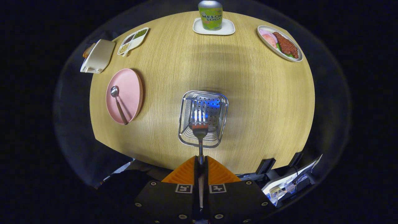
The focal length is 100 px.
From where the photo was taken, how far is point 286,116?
24.2 cm

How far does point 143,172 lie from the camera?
28.1 cm

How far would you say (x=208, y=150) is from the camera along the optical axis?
0.286 m

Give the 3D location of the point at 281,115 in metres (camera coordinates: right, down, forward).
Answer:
(0.244, -0.003, 0.244)

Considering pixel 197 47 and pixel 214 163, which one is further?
pixel 197 47

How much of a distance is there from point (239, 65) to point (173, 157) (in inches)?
14.94

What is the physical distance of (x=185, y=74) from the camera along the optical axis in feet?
0.823

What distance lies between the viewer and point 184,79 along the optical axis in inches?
10.00

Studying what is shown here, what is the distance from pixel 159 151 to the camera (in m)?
0.308

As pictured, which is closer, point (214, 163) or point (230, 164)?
point (214, 163)

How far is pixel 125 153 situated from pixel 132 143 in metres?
0.108

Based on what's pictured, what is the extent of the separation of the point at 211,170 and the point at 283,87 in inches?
12.66

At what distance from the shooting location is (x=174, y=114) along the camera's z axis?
275 mm

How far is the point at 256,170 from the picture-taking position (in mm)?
290

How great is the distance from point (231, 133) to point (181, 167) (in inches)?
7.72

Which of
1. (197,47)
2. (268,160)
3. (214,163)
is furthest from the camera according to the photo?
(268,160)

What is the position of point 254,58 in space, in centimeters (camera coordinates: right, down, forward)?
(15.2, -19.3, 22.0)
